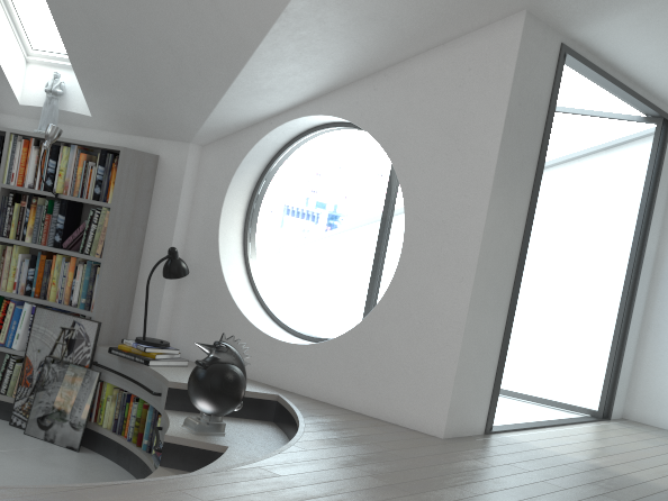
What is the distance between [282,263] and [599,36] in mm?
20883

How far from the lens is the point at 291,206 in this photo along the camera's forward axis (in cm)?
3693

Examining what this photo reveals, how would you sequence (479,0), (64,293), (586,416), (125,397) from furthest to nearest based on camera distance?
1. (586,416)
2. (64,293)
3. (125,397)
4. (479,0)

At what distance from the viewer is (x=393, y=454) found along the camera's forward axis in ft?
16.3

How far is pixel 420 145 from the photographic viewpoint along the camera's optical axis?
19.5 ft

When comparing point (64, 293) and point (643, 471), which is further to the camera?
point (64, 293)

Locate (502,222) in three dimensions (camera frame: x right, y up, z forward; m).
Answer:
(0.97, 0.16, 5.82)

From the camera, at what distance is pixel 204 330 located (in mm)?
6783

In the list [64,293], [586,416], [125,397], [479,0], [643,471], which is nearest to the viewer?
[479,0]

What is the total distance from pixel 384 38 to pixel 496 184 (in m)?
1.04

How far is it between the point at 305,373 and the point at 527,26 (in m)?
2.46

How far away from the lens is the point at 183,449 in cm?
522

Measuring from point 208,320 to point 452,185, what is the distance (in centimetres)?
201

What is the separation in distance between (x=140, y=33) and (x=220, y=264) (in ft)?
5.37

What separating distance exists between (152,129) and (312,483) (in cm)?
359

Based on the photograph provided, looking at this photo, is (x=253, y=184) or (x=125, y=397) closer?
(x=125, y=397)

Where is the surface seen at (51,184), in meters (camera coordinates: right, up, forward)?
(-2.00, 0.46, 6.99)

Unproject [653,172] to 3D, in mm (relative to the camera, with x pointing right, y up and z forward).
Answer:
(2471, 601, 7840)

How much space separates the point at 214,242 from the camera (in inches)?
268

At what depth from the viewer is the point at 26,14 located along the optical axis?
65.9ft

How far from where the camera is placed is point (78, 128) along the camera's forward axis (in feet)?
23.9

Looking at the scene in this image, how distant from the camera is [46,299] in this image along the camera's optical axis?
7012 mm

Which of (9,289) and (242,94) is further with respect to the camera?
(9,289)
